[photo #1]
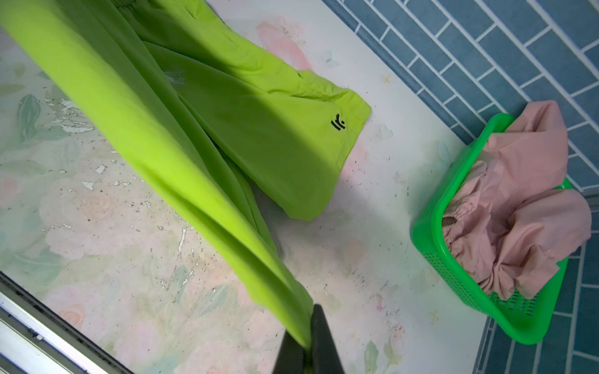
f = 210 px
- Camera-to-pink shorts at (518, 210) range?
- About 16.6 in from the camera.
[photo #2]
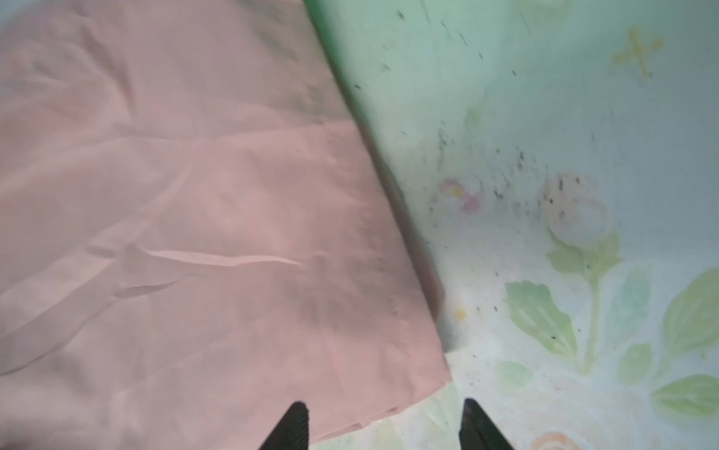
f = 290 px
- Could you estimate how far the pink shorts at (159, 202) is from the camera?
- Depth: 7.4 in.
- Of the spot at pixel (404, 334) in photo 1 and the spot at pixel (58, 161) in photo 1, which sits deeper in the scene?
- The spot at pixel (404, 334) in photo 1, I'd say.
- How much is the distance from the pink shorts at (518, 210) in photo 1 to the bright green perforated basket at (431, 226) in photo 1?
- My estimate is 9.3 in.
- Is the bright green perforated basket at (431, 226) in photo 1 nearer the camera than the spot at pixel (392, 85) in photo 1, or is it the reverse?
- The bright green perforated basket at (431, 226) in photo 1 is nearer.
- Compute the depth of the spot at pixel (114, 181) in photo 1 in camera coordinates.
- Around 11.8 in.
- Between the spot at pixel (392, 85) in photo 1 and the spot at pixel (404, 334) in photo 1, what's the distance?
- ~19.8 in
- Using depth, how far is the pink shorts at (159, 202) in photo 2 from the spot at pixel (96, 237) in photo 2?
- It comes to 1.9 in.
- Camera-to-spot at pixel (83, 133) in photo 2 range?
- 7.6 in or so.
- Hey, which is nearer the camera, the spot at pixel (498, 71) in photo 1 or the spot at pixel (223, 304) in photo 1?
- I'd say the spot at pixel (223, 304) in photo 1.
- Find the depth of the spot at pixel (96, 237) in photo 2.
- About 7.6 in.
